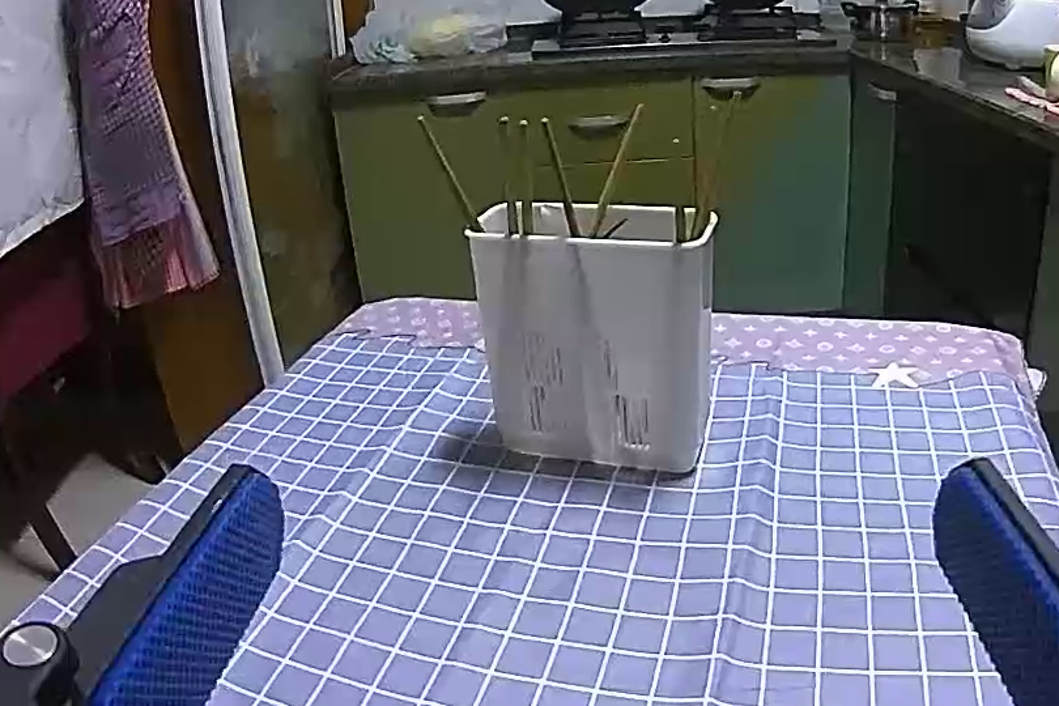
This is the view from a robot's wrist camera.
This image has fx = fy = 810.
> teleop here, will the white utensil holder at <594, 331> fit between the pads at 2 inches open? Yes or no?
no
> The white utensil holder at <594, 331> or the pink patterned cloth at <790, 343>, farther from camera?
the pink patterned cloth
